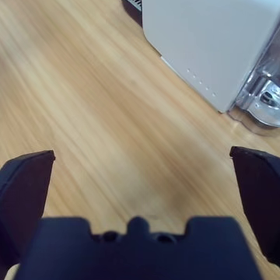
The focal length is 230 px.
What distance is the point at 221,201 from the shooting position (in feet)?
0.850

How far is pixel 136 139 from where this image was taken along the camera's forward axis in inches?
11.66

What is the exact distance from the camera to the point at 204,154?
284mm

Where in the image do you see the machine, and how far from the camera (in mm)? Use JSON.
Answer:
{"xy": [224, 20], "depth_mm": 223}

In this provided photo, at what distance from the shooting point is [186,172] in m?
0.275

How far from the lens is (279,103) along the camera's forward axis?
0.802 feet

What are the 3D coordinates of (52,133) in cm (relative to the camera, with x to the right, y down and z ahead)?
(-11.5, -0.8, 30.4)

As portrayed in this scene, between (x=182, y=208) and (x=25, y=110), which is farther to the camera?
(x=25, y=110)

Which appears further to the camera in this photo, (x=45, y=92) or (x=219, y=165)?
(x=45, y=92)

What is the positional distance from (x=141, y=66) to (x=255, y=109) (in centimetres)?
16.6

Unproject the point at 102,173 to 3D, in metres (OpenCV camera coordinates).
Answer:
(-0.046, 0.041, 0.278)

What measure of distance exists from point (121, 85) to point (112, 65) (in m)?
0.038

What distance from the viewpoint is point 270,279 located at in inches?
8.24

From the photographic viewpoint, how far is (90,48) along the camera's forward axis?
0.365 metres

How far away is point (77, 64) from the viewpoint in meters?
0.352

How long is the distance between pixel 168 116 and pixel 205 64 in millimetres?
74

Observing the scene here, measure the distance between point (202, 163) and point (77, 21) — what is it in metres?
0.301

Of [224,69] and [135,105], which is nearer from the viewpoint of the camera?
[224,69]
